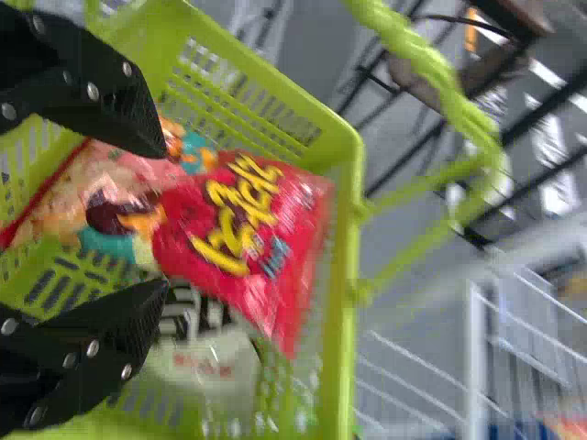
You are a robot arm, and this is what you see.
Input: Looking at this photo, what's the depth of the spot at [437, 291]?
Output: 0.338 meters.
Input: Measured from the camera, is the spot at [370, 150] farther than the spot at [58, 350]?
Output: Yes.
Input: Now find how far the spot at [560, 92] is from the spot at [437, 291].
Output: 1.676 meters.
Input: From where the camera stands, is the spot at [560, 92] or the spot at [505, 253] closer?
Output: The spot at [505, 253].
